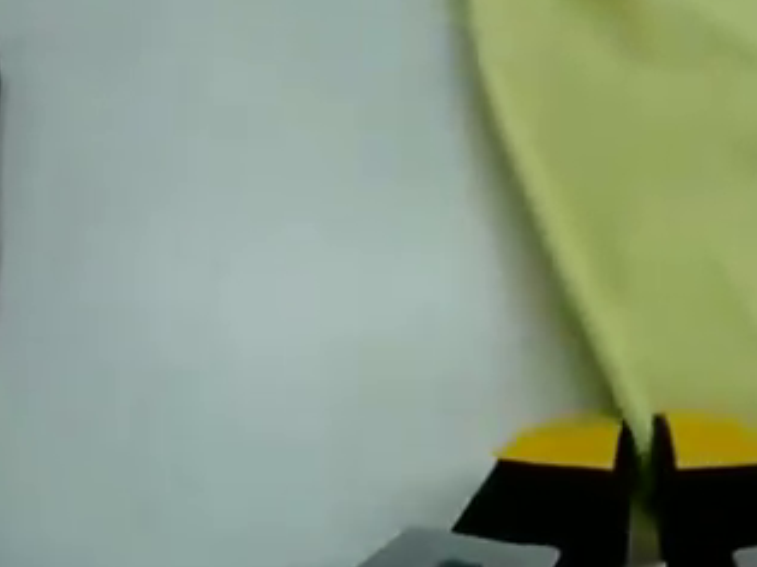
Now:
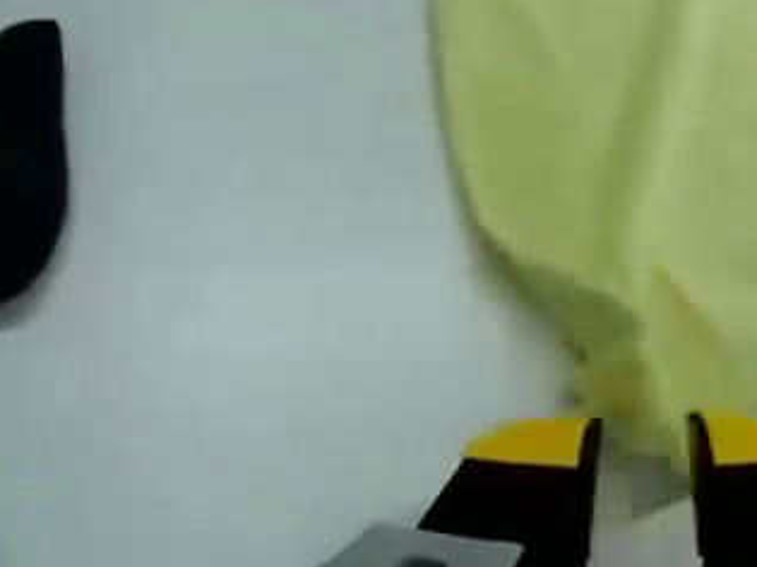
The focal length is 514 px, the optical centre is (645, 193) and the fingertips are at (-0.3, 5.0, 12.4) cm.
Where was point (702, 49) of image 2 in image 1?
[750, 31]
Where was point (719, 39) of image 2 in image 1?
out of view
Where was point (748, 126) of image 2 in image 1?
out of view
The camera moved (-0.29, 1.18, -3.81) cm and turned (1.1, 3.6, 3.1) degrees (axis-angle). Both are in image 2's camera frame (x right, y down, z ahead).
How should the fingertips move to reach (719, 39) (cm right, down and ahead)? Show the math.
Same point in image 1: out of view, so can't triangulate
Depth by eye ≈ 31.1 cm
Right of the camera ≈ 4.7 cm
Down from the camera ≈ -9.7 cm
From the fingertips = (right, down, depth) − fingertips = (4.7, -9.7, 31.1) − (-0.3, 5.0, 12.4) = (5.0, -14.7, 18.7) cm
Between the fingers? no
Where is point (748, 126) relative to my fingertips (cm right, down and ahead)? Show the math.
Same point in image 1: out of view, so can't triangulate
Depth by eye ≈ 27.9 cm
Right of the camera = (x − centre x) × depth ÷ focal length = (748 − 645) × 27.9 ÷ 514 = 5.6 cm
Down from the camera = (y − centre y) × depth ÷ focal length = (126 − 193) × 27.9 ÷ 514 = -3.6 cm
From the fingertips = (right, down, depth) − fingertips = (5.6, -3.6, 27.9) − (-0.3, 5.0, 12.4) = (5.9, -8.6, 15.5) cm
Between the fingers? no
